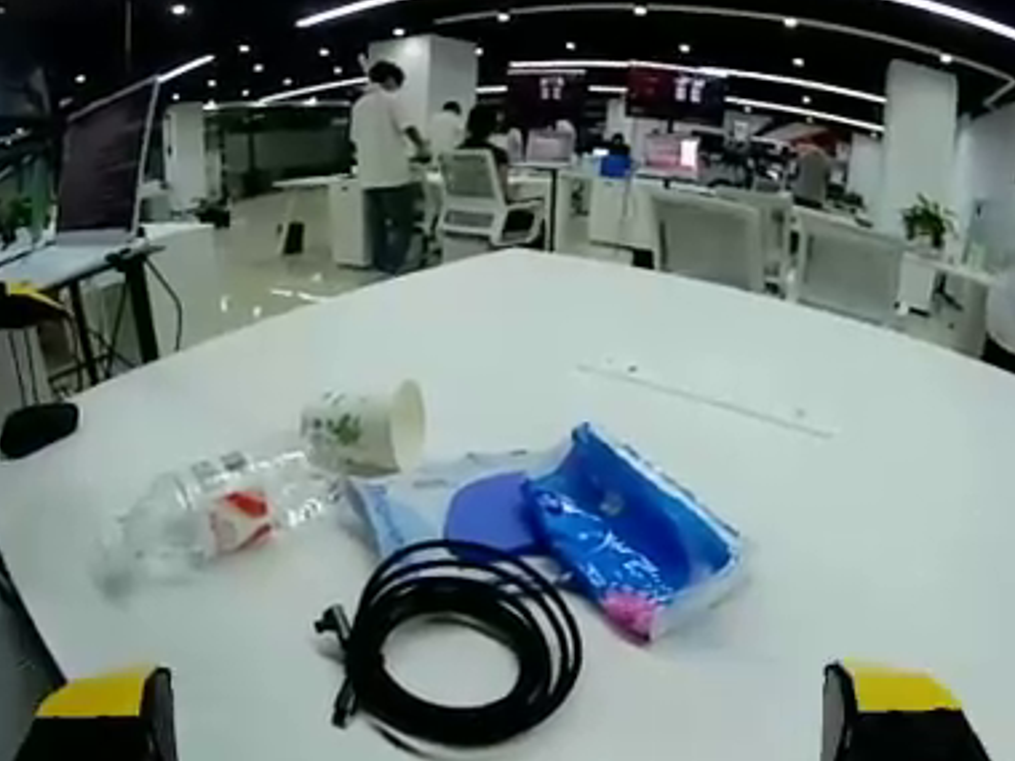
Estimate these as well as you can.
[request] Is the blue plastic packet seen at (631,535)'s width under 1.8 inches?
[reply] No.
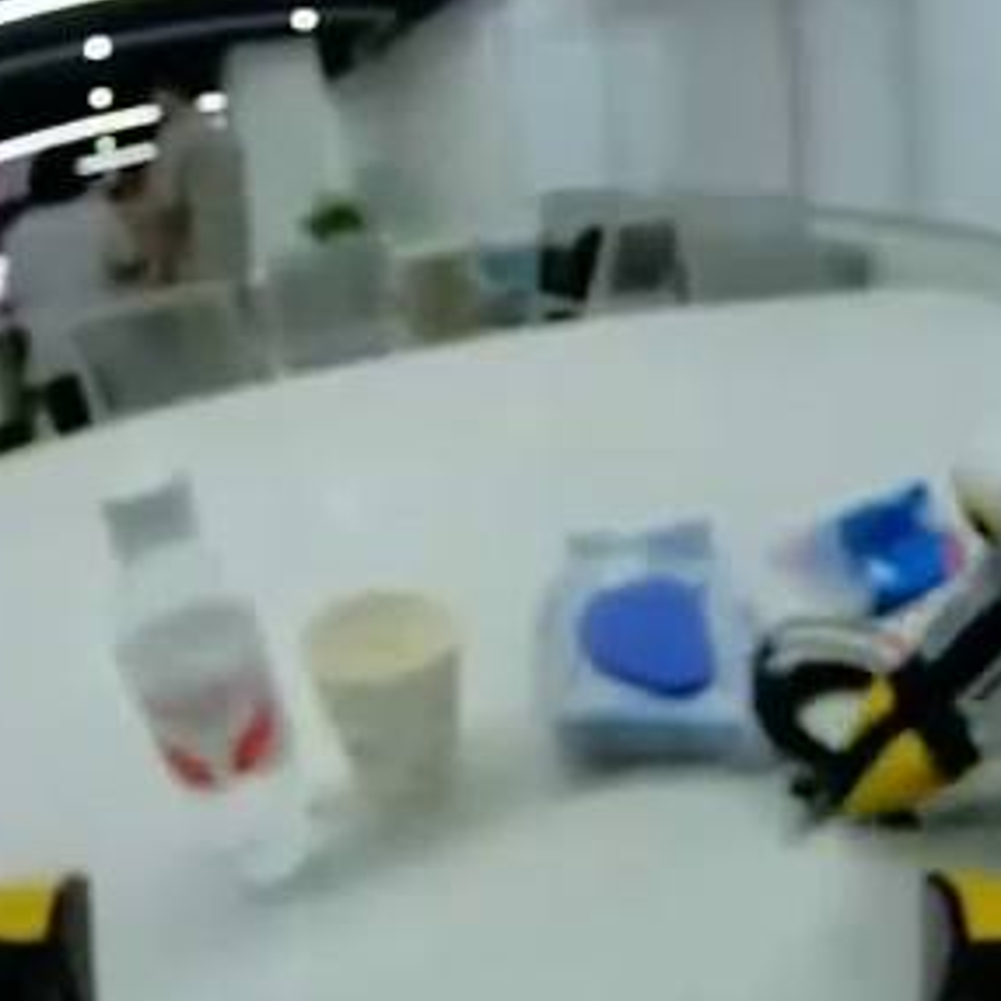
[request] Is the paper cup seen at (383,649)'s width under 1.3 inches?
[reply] No.
